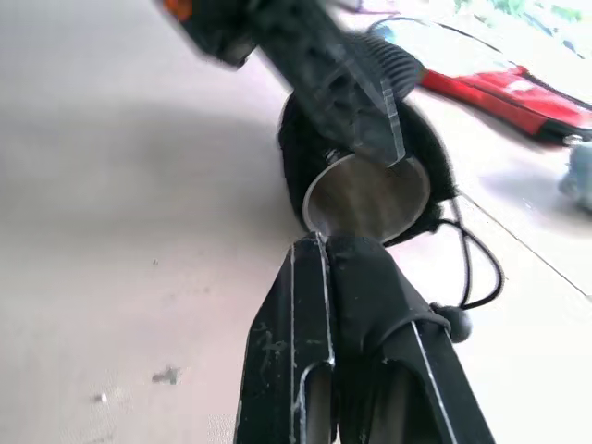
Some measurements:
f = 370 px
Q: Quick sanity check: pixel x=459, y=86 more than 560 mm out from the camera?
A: No
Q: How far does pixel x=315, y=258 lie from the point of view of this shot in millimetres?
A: 73
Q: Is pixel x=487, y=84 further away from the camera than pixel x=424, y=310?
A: Yes
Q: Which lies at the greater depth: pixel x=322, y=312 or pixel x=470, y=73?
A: pixel x=470, y=73
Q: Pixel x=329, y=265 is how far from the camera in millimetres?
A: 74
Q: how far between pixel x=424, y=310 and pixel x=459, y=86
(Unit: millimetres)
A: 454
